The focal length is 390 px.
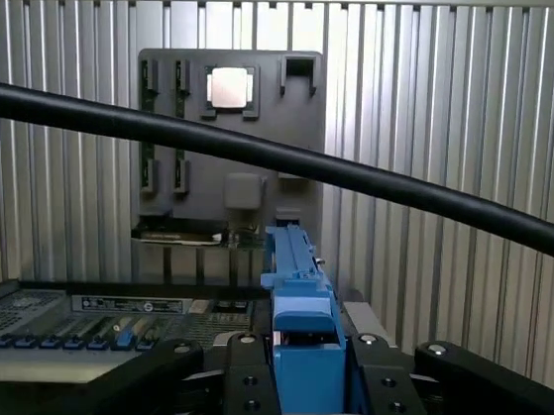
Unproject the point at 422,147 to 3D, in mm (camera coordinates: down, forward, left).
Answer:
(-69, 447, -166)

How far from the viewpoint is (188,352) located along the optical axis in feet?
0.339

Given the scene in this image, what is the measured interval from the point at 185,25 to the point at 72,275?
32.1 cm

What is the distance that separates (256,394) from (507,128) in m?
0.471

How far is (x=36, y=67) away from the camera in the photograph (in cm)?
43.8

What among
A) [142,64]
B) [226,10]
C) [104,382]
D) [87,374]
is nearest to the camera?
[104,382]

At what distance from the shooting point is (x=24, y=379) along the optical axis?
0.295 meters

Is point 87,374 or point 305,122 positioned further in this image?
point 305,122

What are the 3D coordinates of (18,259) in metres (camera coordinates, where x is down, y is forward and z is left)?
(0.062, 0.456, 0.310)

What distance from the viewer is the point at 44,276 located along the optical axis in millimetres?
458

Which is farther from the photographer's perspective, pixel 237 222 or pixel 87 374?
pixel 237 222

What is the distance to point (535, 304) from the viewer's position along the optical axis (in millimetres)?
469

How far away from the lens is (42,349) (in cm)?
31.0

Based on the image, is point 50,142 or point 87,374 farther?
point 50,142

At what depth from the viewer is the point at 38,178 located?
450mm

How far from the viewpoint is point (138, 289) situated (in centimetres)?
44.7

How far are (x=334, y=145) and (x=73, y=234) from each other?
1.062 feet

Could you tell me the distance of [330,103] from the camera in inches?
17.42

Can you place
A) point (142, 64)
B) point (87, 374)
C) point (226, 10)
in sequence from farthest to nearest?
point (226, 10), point (142, 64), point (87, 374)

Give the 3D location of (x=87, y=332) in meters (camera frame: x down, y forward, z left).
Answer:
(0.119, 0.365, 0.181)

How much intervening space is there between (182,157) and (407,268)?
0.289 metres

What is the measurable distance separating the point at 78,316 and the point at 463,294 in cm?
44.5

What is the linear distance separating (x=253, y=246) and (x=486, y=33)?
354 mm
